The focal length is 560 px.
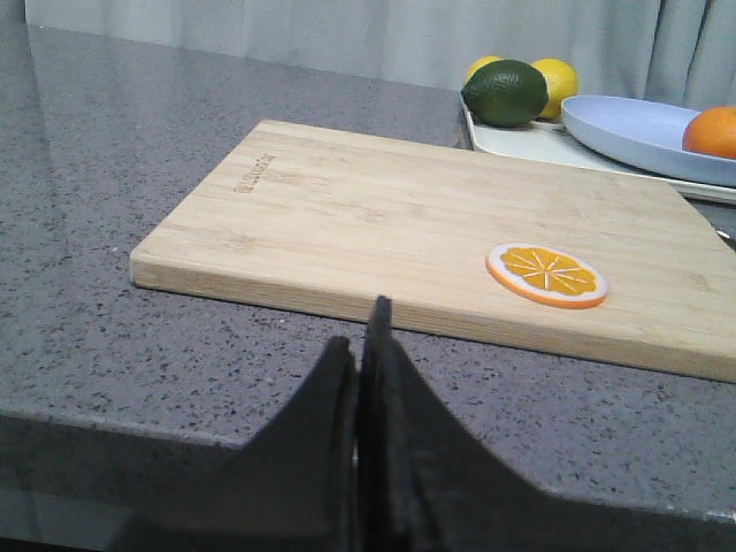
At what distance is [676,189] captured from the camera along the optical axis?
0.467 m

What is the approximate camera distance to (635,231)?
0.353m

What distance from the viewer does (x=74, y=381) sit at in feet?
0.663

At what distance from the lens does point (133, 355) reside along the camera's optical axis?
21.8 centimetres

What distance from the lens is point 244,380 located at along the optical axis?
21.3cm

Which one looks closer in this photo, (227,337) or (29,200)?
(227,337)

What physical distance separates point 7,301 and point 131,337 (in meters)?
0.058

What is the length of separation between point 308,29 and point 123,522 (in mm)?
662

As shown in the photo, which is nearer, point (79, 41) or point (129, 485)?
point (129, 485)

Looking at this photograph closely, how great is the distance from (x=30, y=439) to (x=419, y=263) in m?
0.174

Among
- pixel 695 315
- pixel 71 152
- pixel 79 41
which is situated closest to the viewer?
pixel 695 315

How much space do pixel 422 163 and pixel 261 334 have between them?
219mm

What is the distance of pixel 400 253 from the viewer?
0.286 meters

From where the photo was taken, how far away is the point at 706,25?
0.698 metres

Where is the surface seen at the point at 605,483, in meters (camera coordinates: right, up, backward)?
(0.080, -0.079, -0.192)

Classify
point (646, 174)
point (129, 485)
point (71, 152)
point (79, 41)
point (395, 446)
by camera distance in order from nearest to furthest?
1. point (395, 446)
2. point (129, 485)
3. point (71, 152)
4. point (646, 174)
5. point (79, 41)

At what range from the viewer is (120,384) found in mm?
203

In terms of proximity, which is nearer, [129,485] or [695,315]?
[129,485]

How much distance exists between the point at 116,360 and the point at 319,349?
0.077m

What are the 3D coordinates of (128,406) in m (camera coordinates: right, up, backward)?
(-0.083, -0.054, -0.195)

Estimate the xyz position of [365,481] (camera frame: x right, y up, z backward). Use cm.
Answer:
(-0.1, -4.0, -9.9)

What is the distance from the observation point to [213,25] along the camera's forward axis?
2.447ft

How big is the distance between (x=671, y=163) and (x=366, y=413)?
1.521ft
